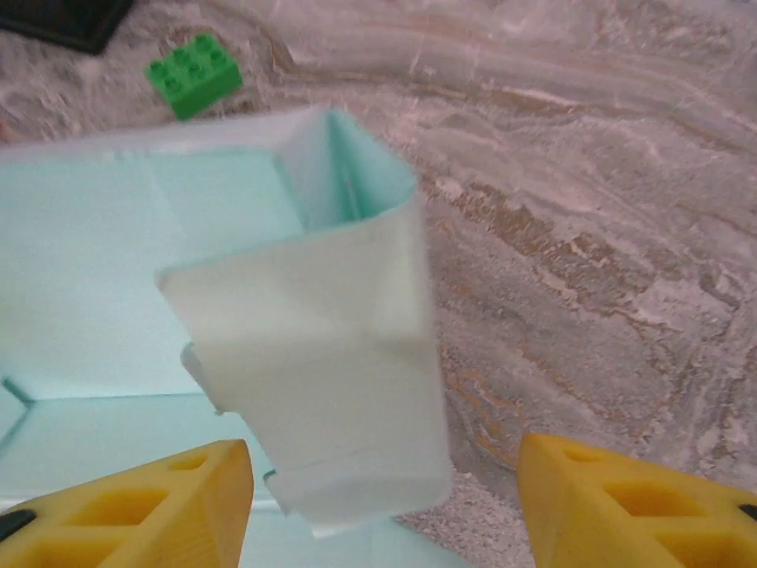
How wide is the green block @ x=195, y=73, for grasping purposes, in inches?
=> Something like 1.9 in.
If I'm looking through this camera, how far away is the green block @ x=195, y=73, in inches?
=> It's about 10.9 in away.
